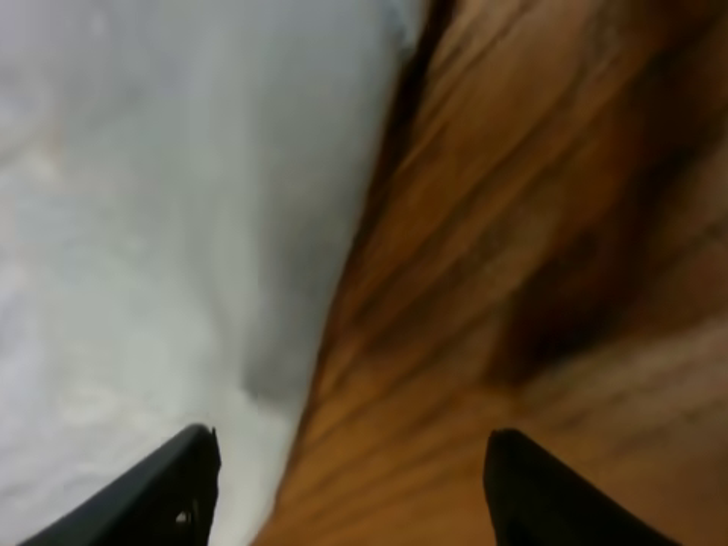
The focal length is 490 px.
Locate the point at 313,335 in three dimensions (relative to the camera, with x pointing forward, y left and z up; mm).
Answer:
(113, 12, -14)

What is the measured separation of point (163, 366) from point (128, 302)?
0.025m

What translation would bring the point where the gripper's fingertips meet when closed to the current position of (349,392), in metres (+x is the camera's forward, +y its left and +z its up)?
(0.028, 0.001, 0.005)

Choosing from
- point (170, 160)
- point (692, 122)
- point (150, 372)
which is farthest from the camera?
point (150, 372)

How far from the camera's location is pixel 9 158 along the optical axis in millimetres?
110

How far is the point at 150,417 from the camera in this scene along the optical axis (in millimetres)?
172

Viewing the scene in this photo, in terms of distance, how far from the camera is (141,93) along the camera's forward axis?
8.7 cm

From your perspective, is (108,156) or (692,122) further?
(108,156)

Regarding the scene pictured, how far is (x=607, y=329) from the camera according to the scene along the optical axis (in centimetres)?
8.6

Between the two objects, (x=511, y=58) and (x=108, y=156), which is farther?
(x=108, y=156)

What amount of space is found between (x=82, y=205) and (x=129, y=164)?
2.3 cm

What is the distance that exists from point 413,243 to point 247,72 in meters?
0.040

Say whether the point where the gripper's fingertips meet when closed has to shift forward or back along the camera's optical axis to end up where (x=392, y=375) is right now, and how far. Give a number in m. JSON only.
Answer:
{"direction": "forward", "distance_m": 0.019}

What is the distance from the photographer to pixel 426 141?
0.076 metres

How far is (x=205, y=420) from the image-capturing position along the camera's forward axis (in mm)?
157

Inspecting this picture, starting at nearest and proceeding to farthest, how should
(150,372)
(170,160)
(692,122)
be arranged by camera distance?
(692,122) → (170,160) → (150,372)

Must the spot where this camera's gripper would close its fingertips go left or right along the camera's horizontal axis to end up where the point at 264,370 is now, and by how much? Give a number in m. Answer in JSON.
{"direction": "left", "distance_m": 0.023}

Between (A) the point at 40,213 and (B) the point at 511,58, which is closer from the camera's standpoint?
(B) the point at 511,58

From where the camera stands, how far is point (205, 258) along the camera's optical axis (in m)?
0.108

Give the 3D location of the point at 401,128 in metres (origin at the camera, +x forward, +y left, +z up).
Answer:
(0.076, -0.006, 0.022)

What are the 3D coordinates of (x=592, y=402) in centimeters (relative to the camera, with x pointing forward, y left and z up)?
(9.7, -4.5, -2.5)

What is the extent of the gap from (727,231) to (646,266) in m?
0.011

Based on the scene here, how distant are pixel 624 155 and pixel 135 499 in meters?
0.079

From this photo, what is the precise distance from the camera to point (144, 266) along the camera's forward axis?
0.386 ft

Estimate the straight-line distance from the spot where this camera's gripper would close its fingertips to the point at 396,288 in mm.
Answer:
33

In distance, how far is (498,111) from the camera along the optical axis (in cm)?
7.0

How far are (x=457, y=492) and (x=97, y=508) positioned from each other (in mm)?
99
